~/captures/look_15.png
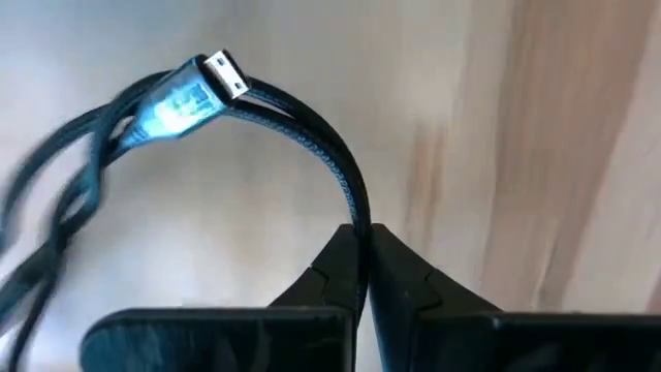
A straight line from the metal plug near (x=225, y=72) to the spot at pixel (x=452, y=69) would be 75 millimeters long.
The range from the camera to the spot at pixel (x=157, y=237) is 136 millimeters.
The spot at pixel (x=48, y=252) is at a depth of 135 millimeters.
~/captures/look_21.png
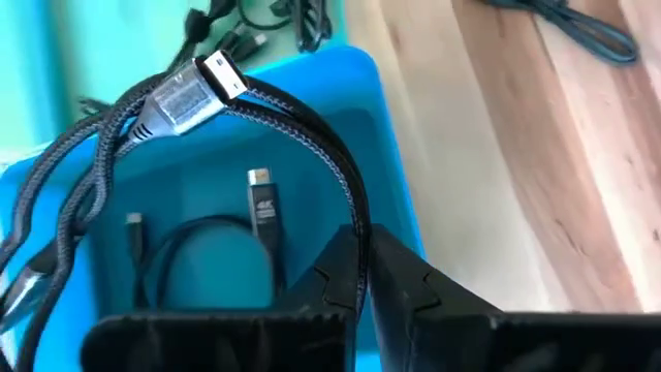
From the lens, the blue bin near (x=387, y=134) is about 166 millimeters away.
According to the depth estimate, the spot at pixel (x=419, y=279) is 69 millimeters from the camera.
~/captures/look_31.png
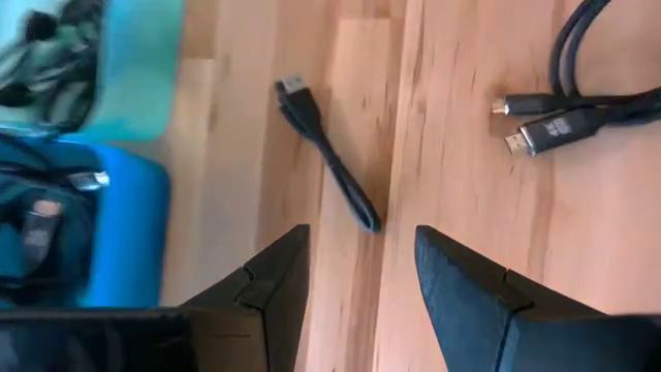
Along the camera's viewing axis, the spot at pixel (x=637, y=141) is 198 millimeters out.
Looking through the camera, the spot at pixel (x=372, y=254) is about 222 millimeters away.
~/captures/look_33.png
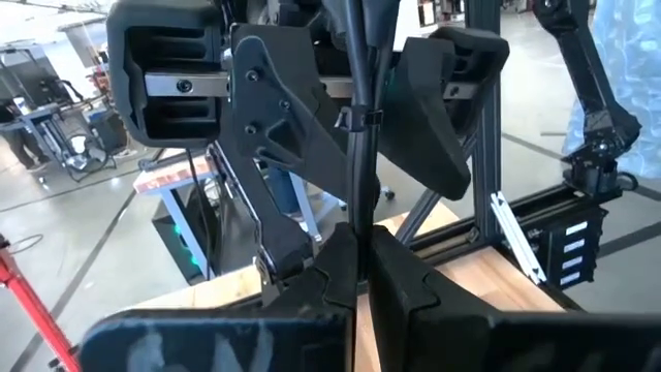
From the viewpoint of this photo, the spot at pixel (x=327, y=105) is 123 millimeters away.
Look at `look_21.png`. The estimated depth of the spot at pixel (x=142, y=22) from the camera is 280 millimeters.
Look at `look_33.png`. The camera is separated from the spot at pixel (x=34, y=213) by 4204 millimeters.
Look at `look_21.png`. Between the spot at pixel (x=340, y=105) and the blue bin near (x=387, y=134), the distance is 67 millimeters.
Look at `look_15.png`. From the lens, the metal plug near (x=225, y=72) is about 80 millimeters away.
